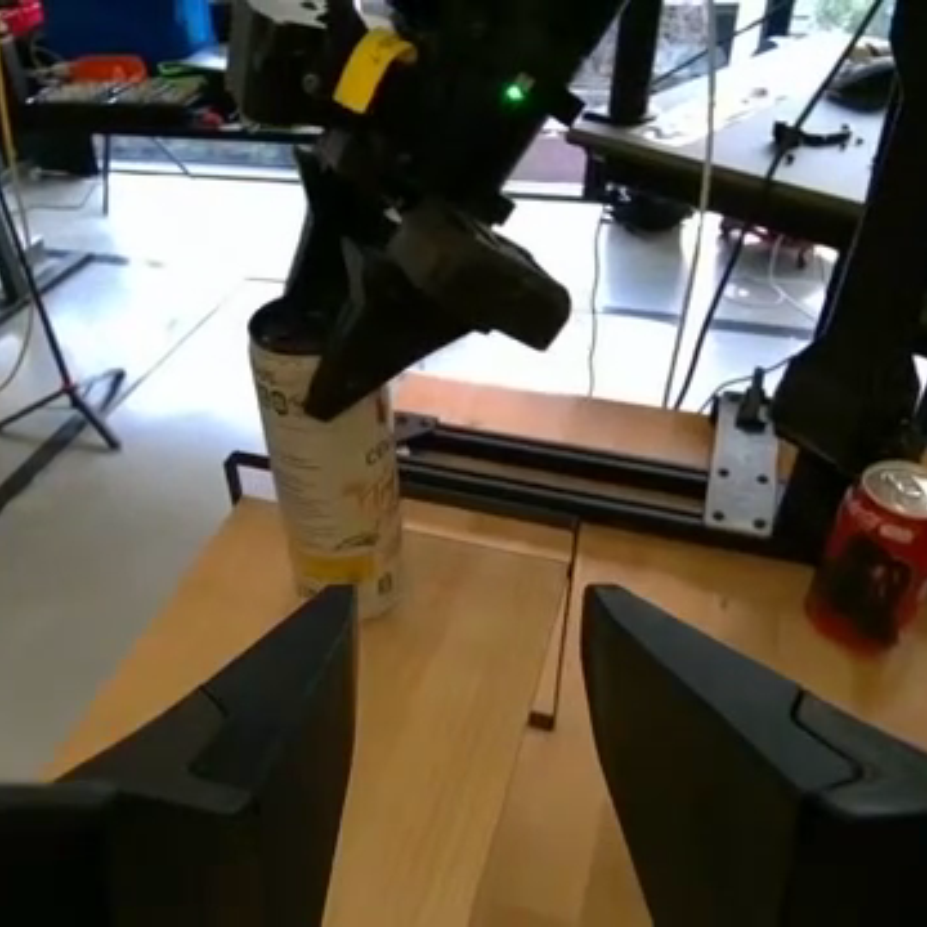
In this image, the depth of the pale canned beverage @ (330, 490) is roughly 36.7cm.
Measured sideways from the fingers, the position of the pale canned beverage @ (330, 490) is 3.8cm to the left.
